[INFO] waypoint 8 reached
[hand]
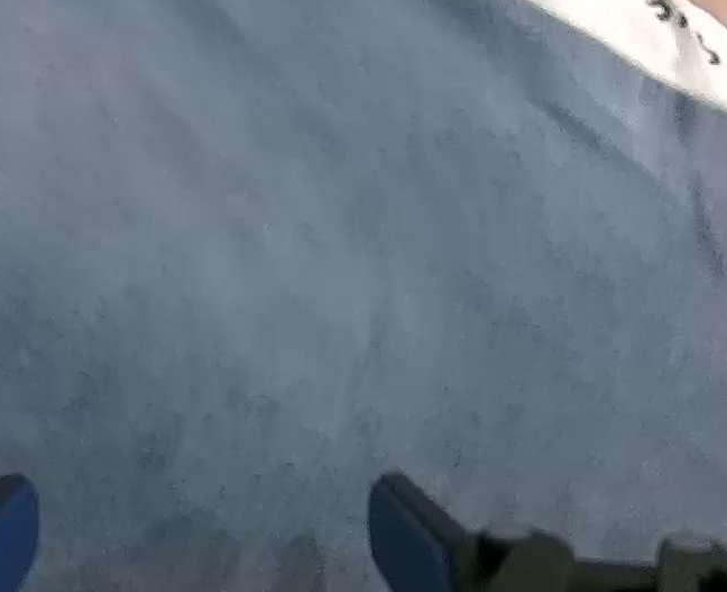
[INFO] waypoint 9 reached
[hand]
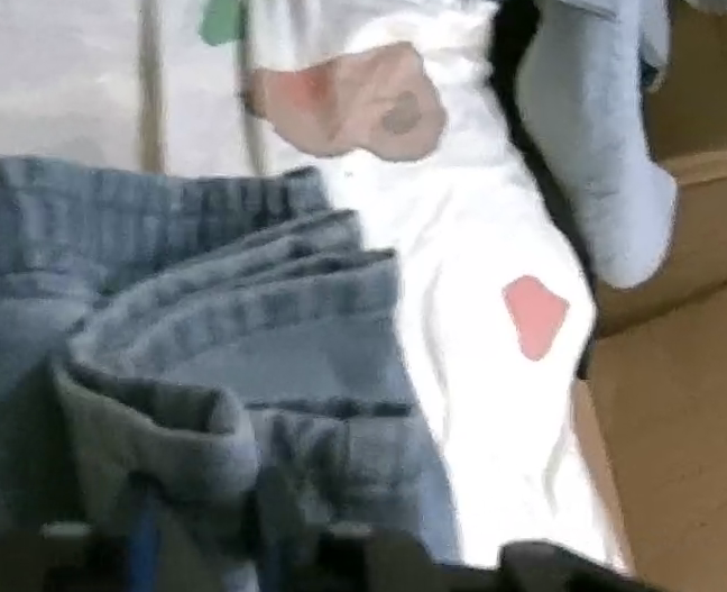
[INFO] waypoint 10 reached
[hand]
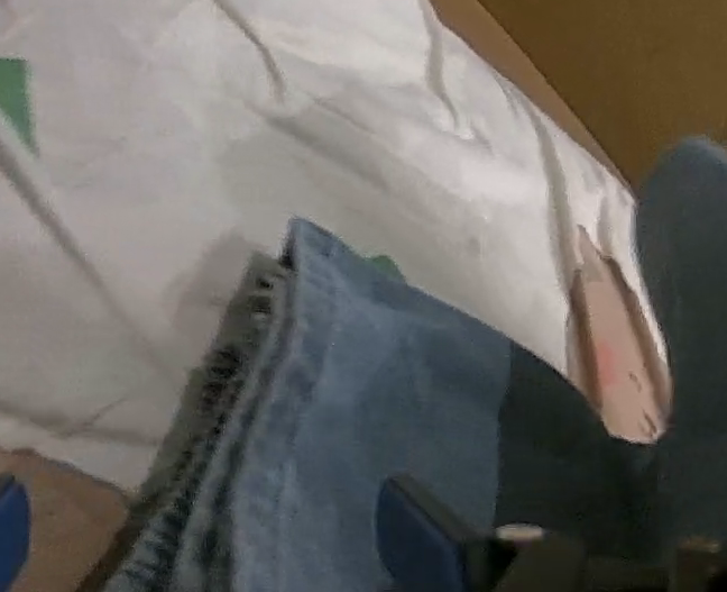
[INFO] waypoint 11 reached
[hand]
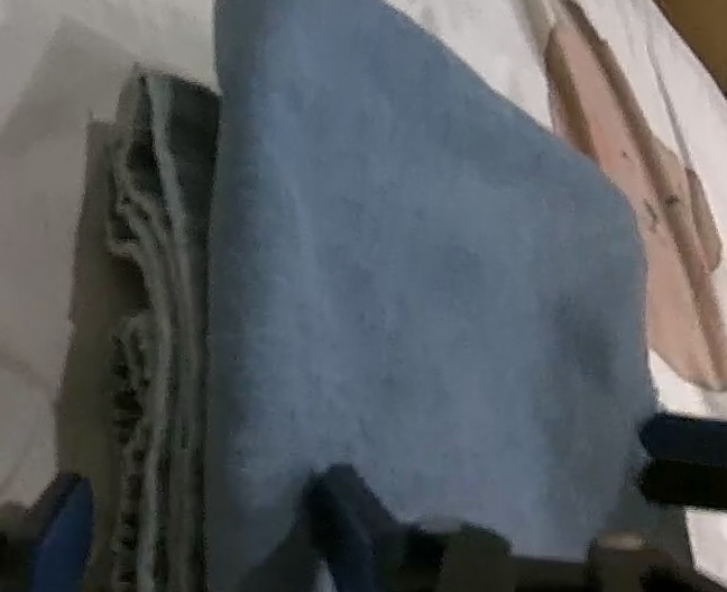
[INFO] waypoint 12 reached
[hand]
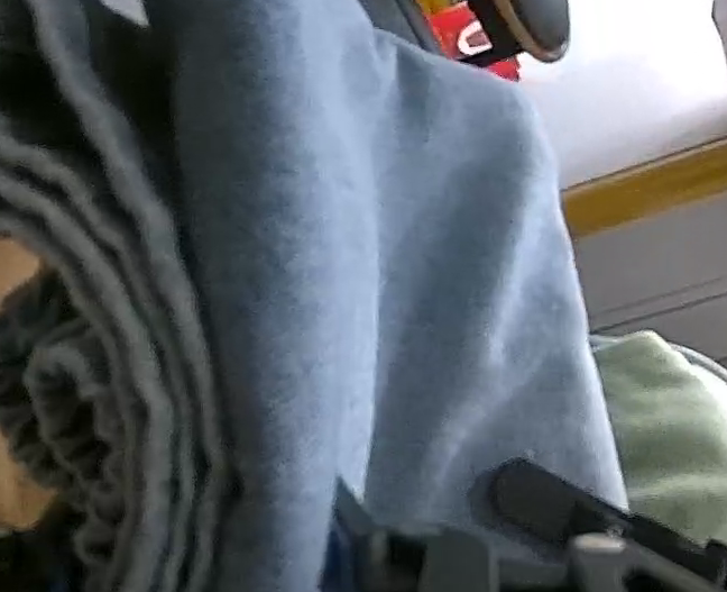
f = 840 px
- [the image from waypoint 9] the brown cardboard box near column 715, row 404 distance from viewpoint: 68.5 cm
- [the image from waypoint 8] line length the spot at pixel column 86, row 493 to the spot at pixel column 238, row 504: 3.4 cm
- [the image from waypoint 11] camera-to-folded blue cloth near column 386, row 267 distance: 17.7 cm
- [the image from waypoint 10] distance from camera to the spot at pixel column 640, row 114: 70.5 cm
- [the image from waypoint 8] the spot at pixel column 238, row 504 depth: 17.9 cm
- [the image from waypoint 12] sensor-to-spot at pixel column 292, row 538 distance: 10.4 cm
